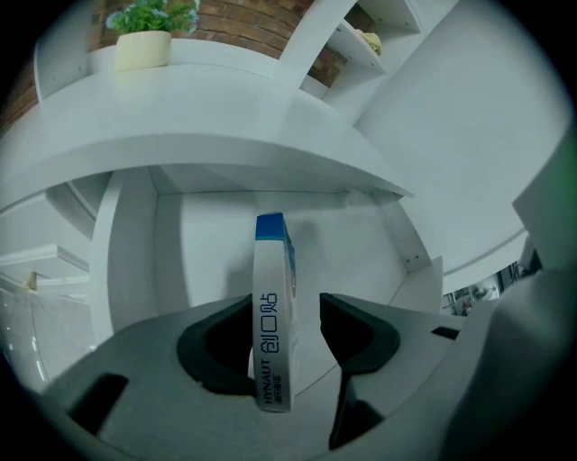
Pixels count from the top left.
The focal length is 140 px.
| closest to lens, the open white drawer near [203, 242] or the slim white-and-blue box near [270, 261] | slim white-and-blue box |
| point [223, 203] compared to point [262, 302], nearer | point [262, 302] |
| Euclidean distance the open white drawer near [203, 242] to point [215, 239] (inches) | 0.5 |
